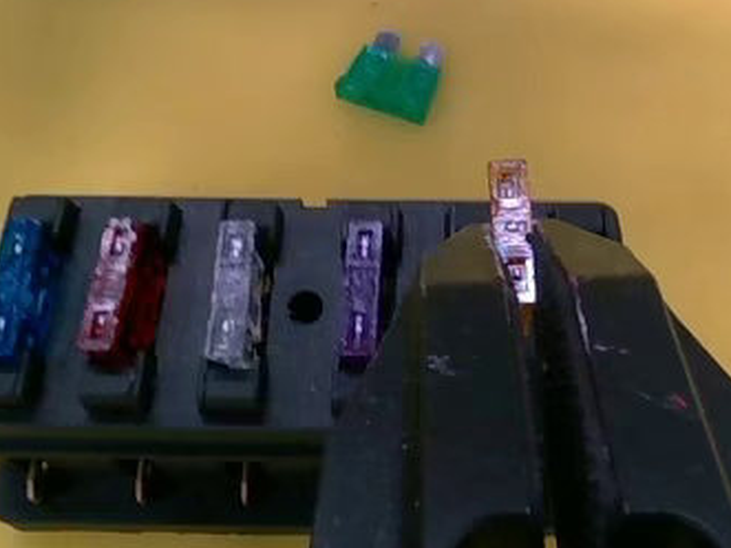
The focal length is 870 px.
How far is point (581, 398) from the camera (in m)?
0.07
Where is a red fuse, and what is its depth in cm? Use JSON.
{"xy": [131, 268], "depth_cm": 11.7}
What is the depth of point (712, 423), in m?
0.07
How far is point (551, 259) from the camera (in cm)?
8.6
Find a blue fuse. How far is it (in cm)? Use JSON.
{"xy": [12, 328], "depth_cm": 11.4}
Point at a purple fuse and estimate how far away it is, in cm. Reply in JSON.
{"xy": [365, 233], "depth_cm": 12.3}
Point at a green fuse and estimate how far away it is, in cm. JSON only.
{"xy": [385, 80], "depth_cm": 16.7}
